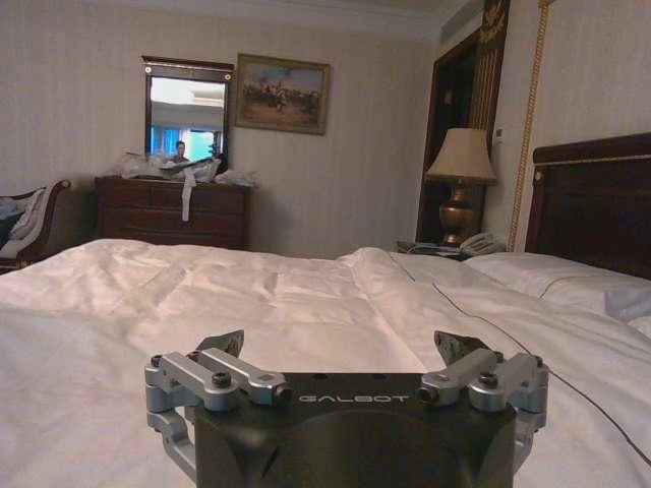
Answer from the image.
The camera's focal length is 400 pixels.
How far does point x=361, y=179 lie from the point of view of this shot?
148.5 inches

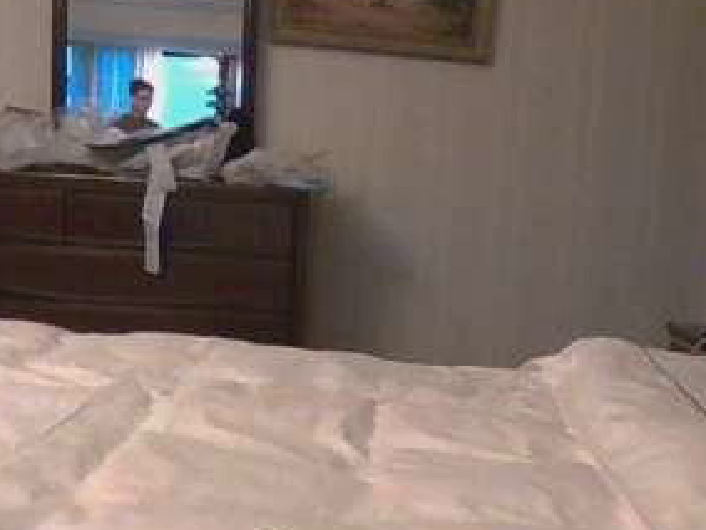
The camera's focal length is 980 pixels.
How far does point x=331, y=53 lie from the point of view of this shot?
145.6 inches

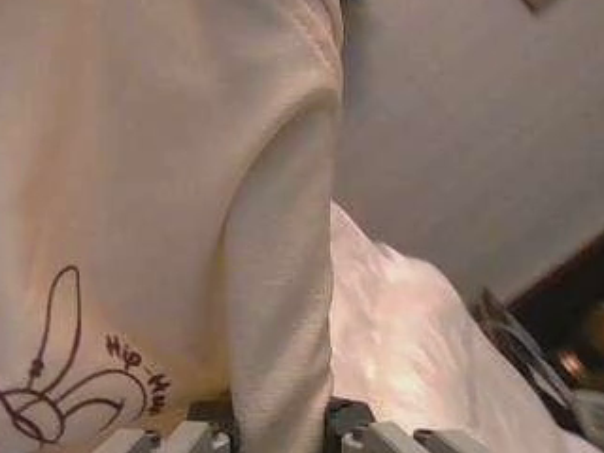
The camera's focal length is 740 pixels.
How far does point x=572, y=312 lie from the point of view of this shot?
135.9 inches

